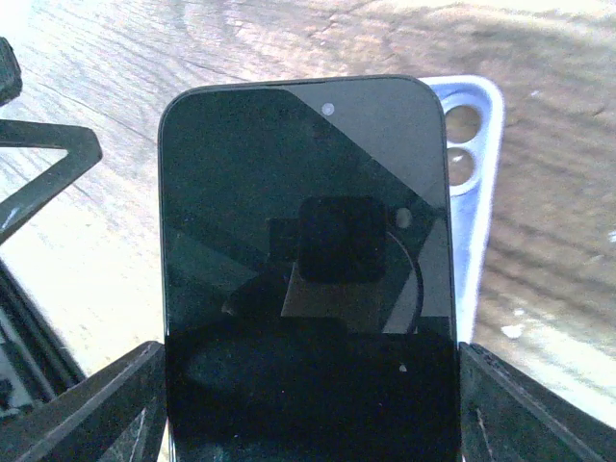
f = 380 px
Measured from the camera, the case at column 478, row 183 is six inches away.
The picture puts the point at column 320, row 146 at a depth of four inches.
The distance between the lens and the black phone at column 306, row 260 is four inches.
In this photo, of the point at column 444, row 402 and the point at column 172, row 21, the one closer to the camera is the point at column 444, row 402.
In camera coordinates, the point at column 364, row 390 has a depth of four inches.
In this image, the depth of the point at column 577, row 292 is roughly five inches.
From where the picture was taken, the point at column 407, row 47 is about seven inches away.
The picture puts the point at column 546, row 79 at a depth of five inches.
